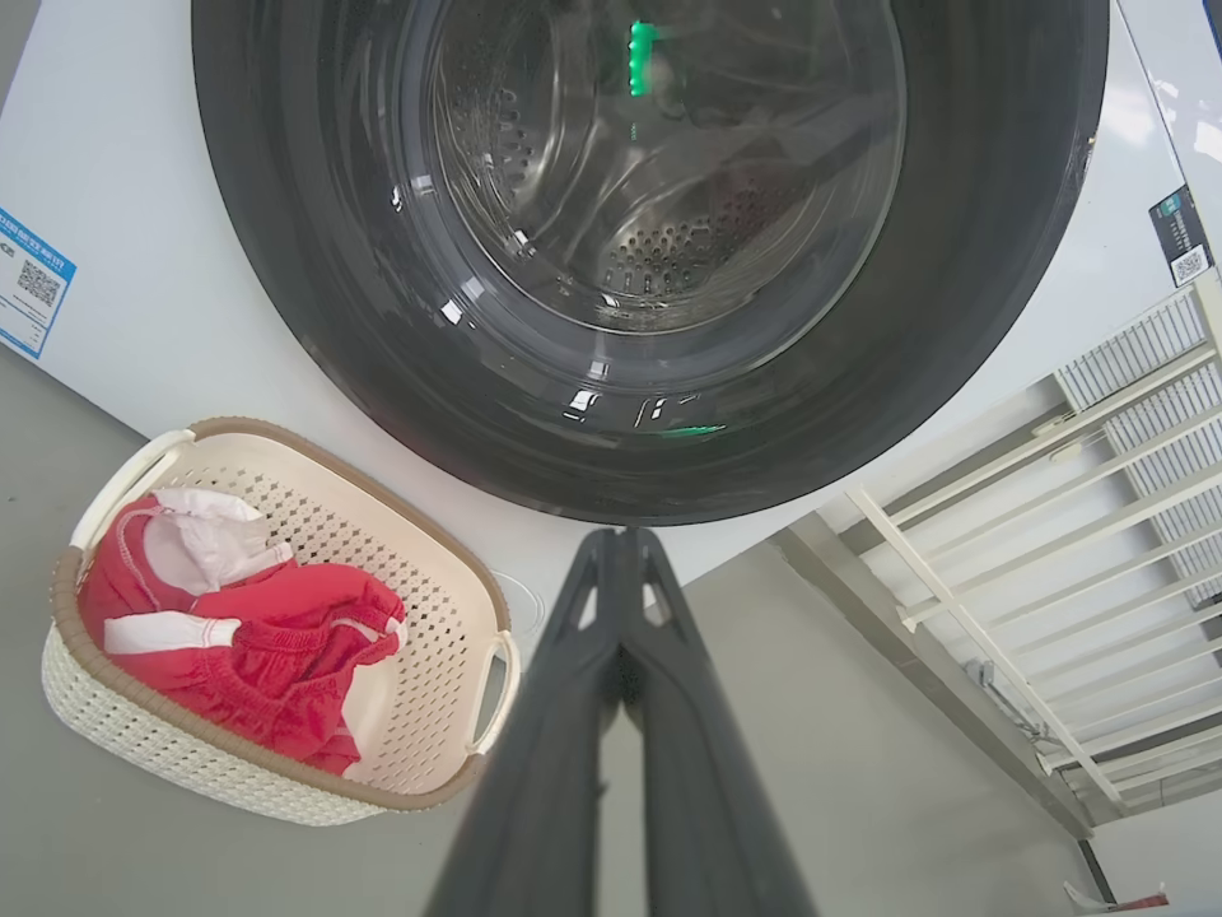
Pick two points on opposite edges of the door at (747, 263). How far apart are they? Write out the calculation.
Physical span ≈ 47.6 cm
Edge pixels: (250, 263), (1050, 263)
Apparent span = 1050 − 250 = 800 px
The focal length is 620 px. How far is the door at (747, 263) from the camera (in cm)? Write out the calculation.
Depth = focal length × physical span / apparent span = 620 × 47.6 / 800 = 36.9 cm
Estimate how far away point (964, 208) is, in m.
0.348
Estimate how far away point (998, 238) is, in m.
0.345
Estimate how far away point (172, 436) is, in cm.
39.9
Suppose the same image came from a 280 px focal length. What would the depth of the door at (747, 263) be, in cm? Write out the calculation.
Depth = focal length × physical span / apparent span = 280 × 47.6 / 800 = 16.7 cm
